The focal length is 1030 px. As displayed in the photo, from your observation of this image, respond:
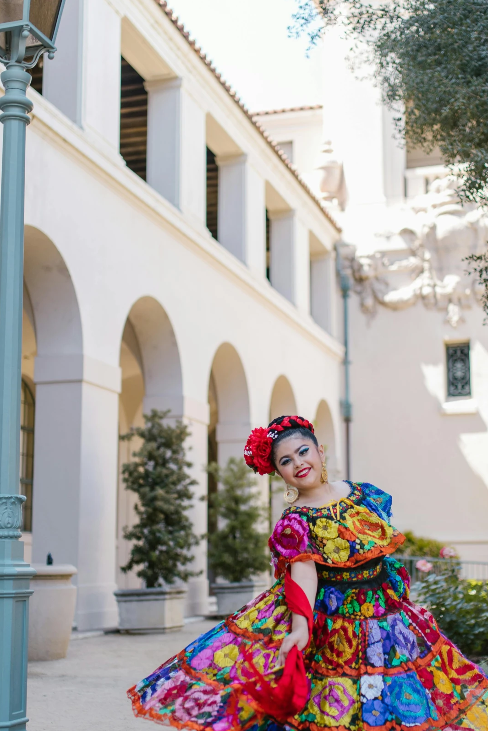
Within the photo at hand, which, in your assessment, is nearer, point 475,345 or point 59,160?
point 59,160

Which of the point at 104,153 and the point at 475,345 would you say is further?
the point at 475,345

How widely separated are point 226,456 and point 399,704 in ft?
44.4

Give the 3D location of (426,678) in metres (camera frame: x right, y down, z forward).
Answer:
(0.64, 1.09, 3.61)

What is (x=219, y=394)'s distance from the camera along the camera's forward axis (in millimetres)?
17260

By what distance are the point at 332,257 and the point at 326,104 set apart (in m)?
3.61

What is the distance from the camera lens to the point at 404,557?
15596mm

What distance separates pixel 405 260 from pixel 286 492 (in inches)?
714

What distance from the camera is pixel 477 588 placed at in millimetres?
9290

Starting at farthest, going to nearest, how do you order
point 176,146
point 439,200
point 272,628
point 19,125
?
point 439,200
point 176,146
point 19,125
point 272,628

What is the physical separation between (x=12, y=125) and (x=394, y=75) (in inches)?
230

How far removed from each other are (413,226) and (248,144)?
5421 mm

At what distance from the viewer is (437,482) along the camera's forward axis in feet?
69.2

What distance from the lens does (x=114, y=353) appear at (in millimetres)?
12382

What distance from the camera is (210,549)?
14807mm

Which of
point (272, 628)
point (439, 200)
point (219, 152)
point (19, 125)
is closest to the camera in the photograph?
point (272, 628)

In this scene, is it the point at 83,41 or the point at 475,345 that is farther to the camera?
the point at 475,345

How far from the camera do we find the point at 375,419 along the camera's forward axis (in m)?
21.8

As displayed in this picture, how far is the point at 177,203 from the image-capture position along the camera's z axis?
1457cm

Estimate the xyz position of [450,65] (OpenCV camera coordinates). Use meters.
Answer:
(1.70, -2.47, 8.41)

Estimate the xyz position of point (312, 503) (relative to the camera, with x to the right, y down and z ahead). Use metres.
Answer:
(0.25, 0.50, 3.77)

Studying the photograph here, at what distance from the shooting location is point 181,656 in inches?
152

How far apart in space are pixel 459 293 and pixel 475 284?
171 centimetres
